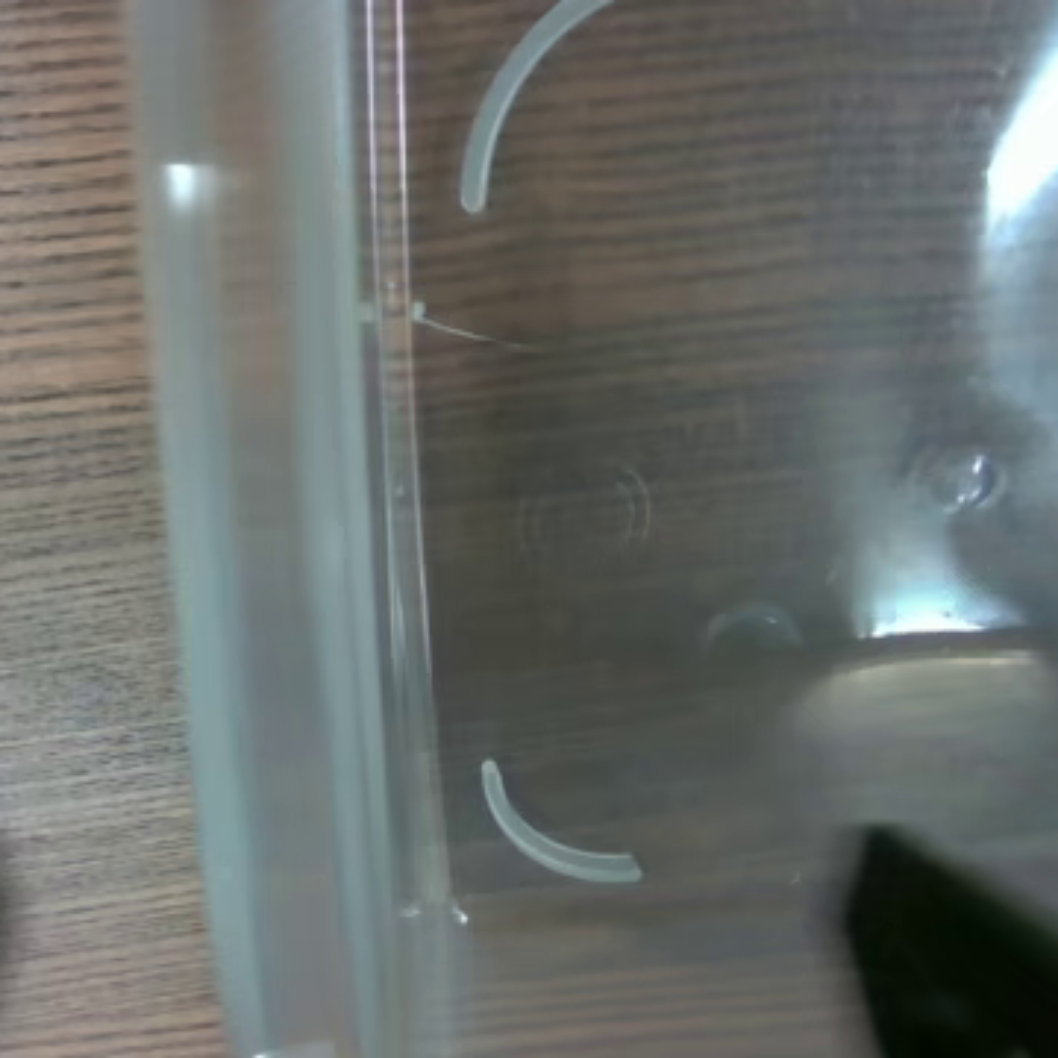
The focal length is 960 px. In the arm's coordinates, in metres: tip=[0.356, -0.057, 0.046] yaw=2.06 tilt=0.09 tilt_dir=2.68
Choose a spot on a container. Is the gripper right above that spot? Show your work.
Container: at (762, 339)
Going straight down, the gripper lands at: (395, 600)
Gap right in the picture ~ 0.053 m
Gap up in the picture ~ 0.041 m
Picture right, in the arm's axes = (cos(yaw), sin(yaw)) = (cos(2.06), sin(2.06)) = (-0.470, 0.883)
Picture up, in the arm's axes = (-sin(yaw), cos(yaw)) = (-0.883, -0.470)
Move = gap right * picture right + gap up * picture up = 0.053 * (-0.470, 0.883) + 0.041 * (-0.883, -0.470) = (-0.061, 0.028) m
Target = tip + move = (0.356, -0.057) + (-0.061, 0.028) = (0.295, -0.029) m
Length of the move = sqrt((-0.061)**2 + 0.028**2) = 0.067 m
Lined up (within 0.02 m)? 0.067 >= 0.02, so no
